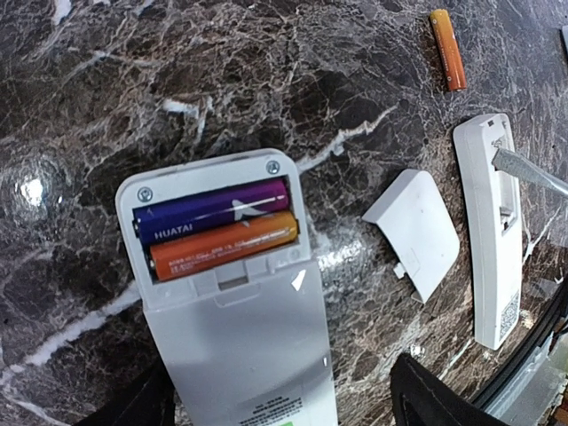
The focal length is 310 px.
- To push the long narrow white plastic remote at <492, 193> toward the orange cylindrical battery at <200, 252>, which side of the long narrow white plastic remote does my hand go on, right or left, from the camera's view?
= right
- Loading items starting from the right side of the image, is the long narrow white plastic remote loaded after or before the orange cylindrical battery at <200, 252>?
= before
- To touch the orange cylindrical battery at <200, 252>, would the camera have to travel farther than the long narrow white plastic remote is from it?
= no
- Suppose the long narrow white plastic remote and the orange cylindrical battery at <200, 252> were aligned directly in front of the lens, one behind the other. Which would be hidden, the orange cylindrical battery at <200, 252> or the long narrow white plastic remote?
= the long narrow white plastic remote
